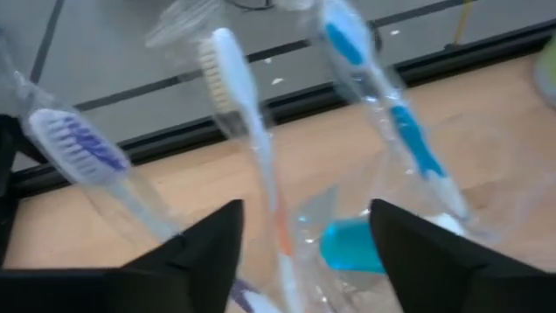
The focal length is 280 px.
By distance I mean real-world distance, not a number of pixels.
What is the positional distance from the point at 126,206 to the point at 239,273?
122mm

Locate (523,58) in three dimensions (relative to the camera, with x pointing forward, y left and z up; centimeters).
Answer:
(28.2, -24.7, 9.9)

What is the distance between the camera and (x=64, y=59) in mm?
1760

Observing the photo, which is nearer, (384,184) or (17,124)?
(384,184)

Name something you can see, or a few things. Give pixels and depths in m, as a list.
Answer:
- blue toothpaste tube [351,244]: 0.170 m

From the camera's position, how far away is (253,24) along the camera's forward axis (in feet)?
5.260

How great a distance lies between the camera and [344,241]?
0.572ft

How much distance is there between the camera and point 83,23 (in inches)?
76.98

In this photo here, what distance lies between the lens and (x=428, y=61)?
0.894 feet

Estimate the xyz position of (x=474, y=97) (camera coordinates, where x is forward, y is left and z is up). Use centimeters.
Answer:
(26.7, -18.7, 5.6)

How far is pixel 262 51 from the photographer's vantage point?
1.469 meters

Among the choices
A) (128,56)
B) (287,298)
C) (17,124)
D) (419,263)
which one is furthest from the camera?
(128,56)

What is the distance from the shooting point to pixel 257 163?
0.261m

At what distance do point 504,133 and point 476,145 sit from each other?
0.029 m

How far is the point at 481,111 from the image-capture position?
258 mm

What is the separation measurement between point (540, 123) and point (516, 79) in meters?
0.053

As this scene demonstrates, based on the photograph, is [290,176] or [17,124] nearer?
[290,176]

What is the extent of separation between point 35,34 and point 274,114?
2.499 meters
